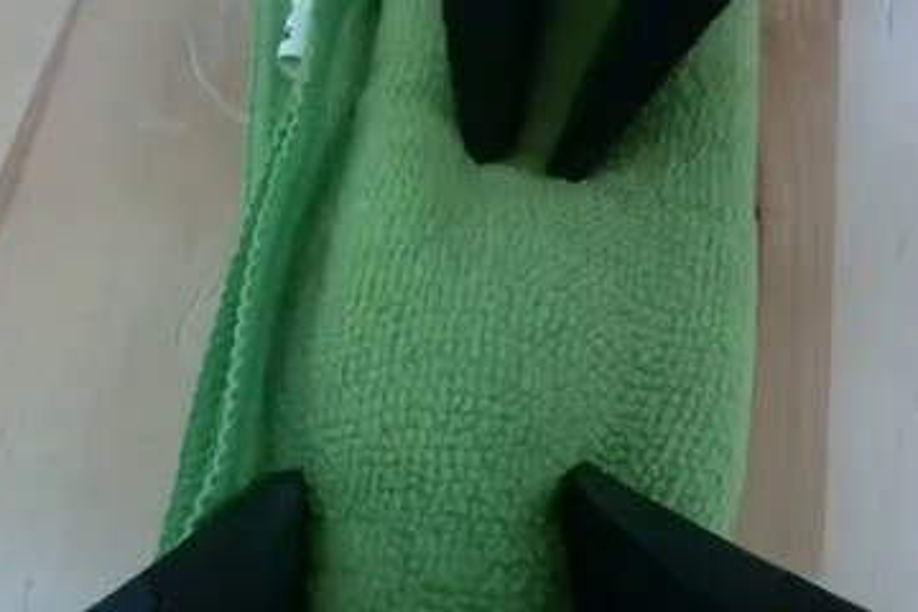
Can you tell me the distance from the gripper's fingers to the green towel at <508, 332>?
1.0 inches
